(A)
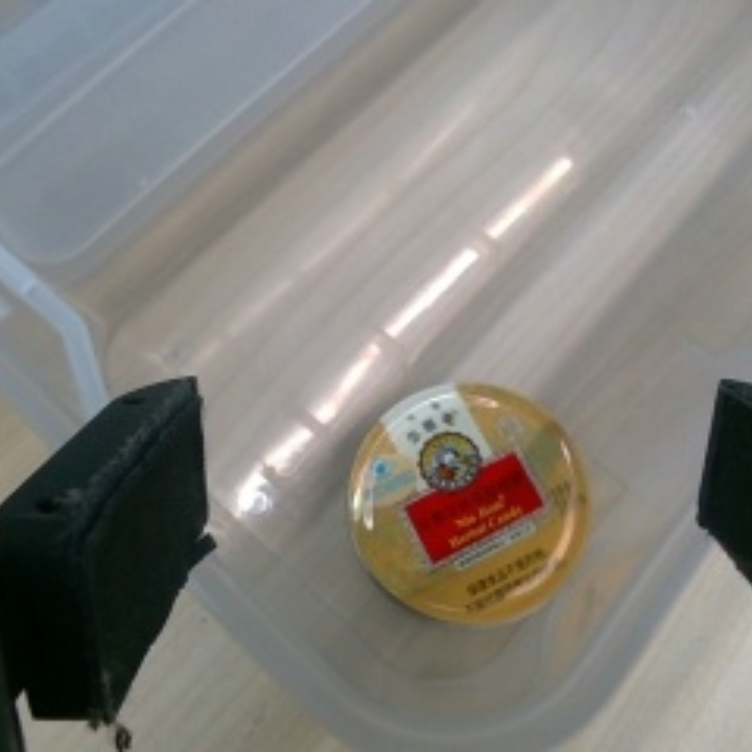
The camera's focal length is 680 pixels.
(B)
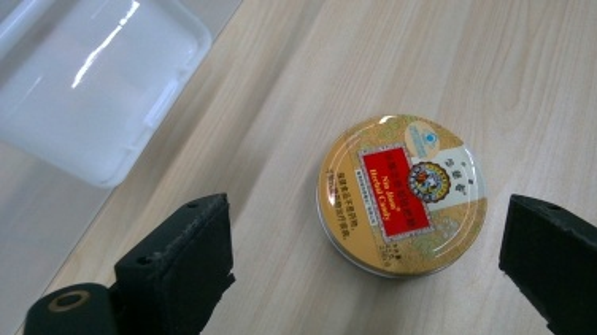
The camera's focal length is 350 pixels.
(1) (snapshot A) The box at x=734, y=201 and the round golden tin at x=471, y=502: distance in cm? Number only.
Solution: 16
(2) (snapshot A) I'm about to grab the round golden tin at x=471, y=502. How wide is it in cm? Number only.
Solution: 7
